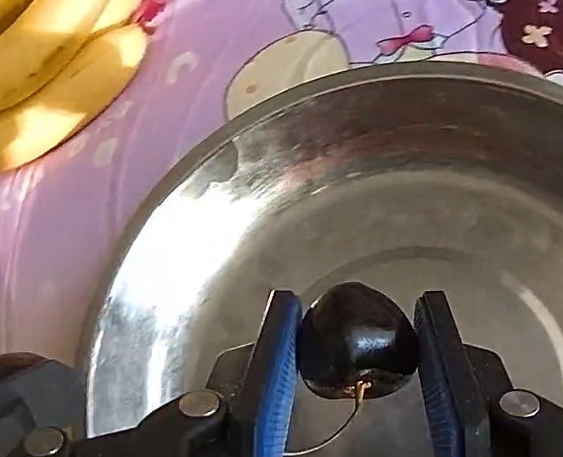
In the comparison between the spot at pixel column 490, row 218 and the spot at pixel column 93, row 81, the closer to the camera is the spot at pixel column 490, row 218.
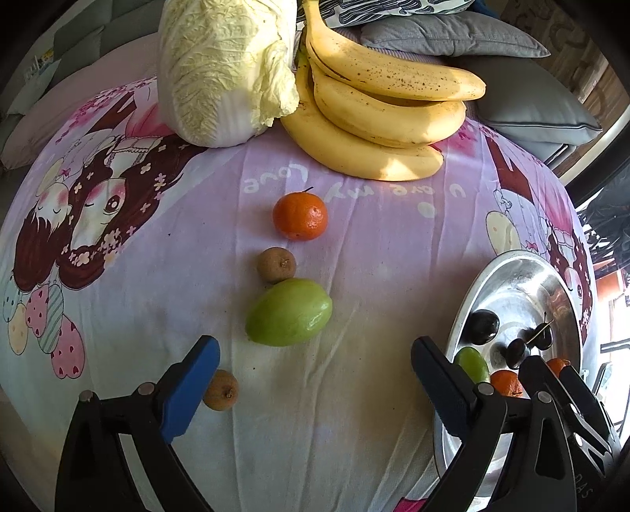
In the comparison between the small brown fruit @ column 277, row 265 and the tabletop @ column 354, row 244, the closer to the camera is the small brown fruit.
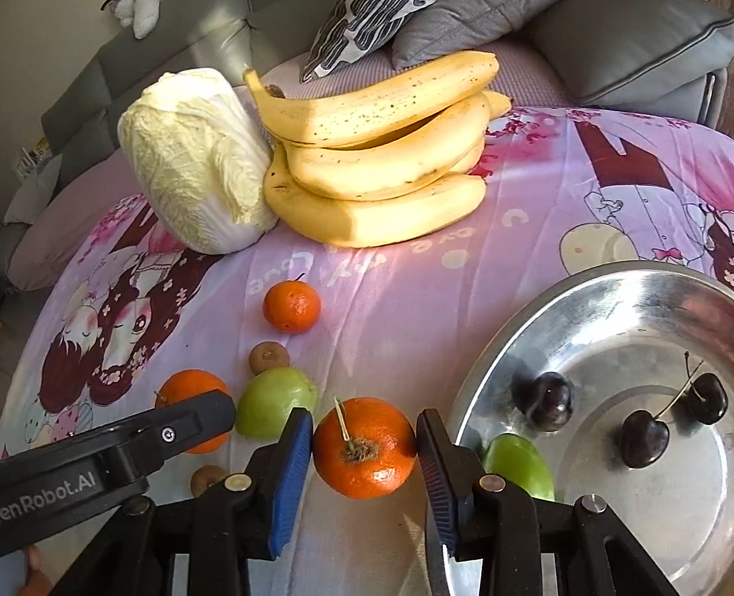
In the comparison between the steel bowl @ column 609, row 280 and the green fruit @ column 519, row 464, the closer to the camera is the green fruit.
